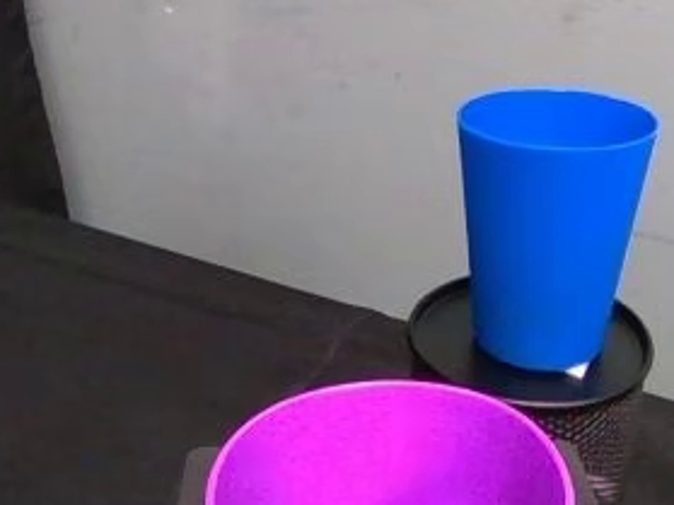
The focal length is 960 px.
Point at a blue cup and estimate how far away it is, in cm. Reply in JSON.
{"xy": [552, 158], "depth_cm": 27.9}
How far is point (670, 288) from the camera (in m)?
0.728
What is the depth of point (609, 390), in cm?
30.4
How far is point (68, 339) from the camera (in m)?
0.513
